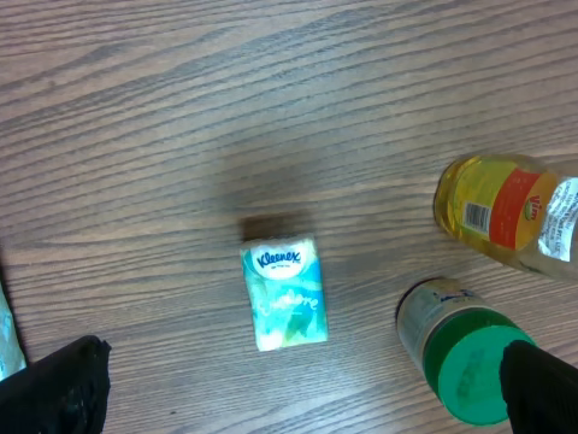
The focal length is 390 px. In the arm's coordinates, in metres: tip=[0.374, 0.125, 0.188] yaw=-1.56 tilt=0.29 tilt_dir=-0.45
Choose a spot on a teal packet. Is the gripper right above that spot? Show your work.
Teal packet: at (282, 264)
Where the gripper would land: (281, 218)
Offset right in the image ≈ 0.000 m
Offset up in the image ≈ -0.027 m
Image right, in the arm's axes = (cos(yaw), sin(yaw)) = (cos(-1.56), sin(-1.56)) = (0.011, -1.000)
Image up, in the arm's axes = (-sin(yaw), cos(yaw)) = (1.000, 0.011)
Move = offset right × image right + offset up × image up = 0.000 × (0.011, -1.000) + (-0.027) × (1.000, 0.011) = (-0.027, 0.000) m
New position = tip + move = (0.374, 0.125) + (-0.027, 0.000) = (0.347, 0.125) m
Length of the move = √((-0.027)² + 0.000²) = 0.027 m
Lined up (within 0.02 m)? 0.027 ≥ 0.02, so no
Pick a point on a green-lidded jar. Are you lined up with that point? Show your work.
Green-lidded jar: at (455, 333)
Where the gripper would land: (281, 218)
Offset right in the image ≈ 0.098 m
Offset up in the image ≈ -0.056 m
Image right, in the arm's axes = (cos(yaw), sin(yaw)) = (cos(-1.56), sin(-1.56)) = (0.011, -1.000)
Image up, in the arm's axes = (-sin(yaw), cos(yaw)) = (1.000, 0.011)
Move = offset right × image right + offset up × image up = 0.098 × (0.011, -1.000) + (-0.056) × (1.000, 0.011) = (-0.055, -0.099) m
New position = tip + move = (0.374, 0.125) + (-0.055, -0.099) = (0.319, 0.026) m
Length of the move = √((-0.055)² + (-0.099)²) = 0.113 m
Lined up (within 0.02 m)? 0.113 ≥ 0.02, so no
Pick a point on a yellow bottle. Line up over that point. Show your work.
Yellow bottle: at (562, 218)
Where the gripper would land: (281, 218)
Offset right in the image ≈ 0.117 m
Offset up in the image ≈ 0.022 m
Image right, in the arm's axes = (cos(yaw), sin(yaw)) = (cos(-1.56), sin(-1.56)) = (0.011, -1.000)
Image up, in the arm's axes = (-sin(yaw), cos(yaw)) = (1.000, 0.011)
Move = offset right × image right + offset up × image up = 0.117 × (0.011, -1.000) + 0.022 × (1.000, 0.011) = (0.023, -0.117) m
New position = tip + move = (0.374, 0.125) + (0.023, -0.117) = (0.397, 0.008) m
Length of the move = √(0.023² + (-0.117)²) = 0.119 m
Lined up before moving (within 0.02 m)? 0.119 ≥ 0.02, so no
